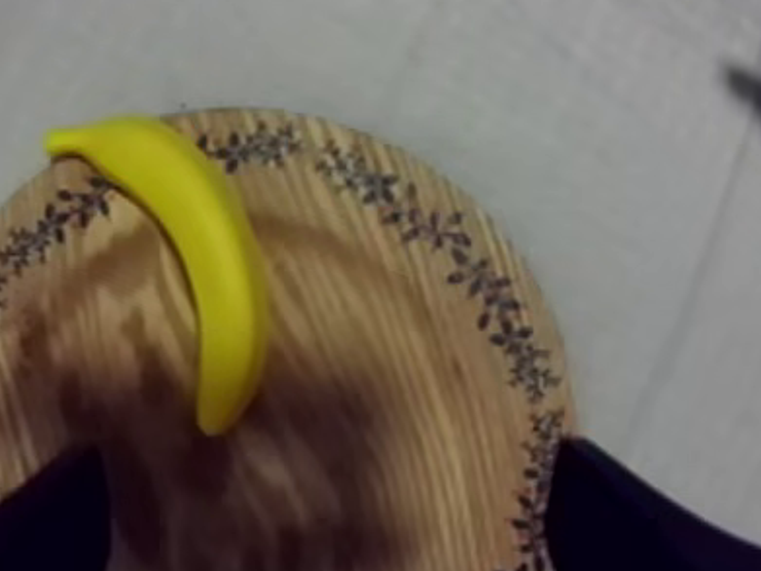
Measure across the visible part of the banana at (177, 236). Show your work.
True size ≈ 13.3 cm
Endpoints: (113, 120), (258, 383)
Size in the image = √((258 − 113)² + (383 − 120)²) = 300 px
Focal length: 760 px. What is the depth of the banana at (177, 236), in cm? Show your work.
Depth = focal length × true size ÷ size in the image = 760 × 13.3 ÷ 300 = 33.7 cm
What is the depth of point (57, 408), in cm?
34.2
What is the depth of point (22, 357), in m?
0.341
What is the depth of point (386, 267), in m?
0.340
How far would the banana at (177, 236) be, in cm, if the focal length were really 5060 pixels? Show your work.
Depth = focal length × true size ÷ size in the image = 5060 × 13.3 ÷ 300 = 224.3 cm
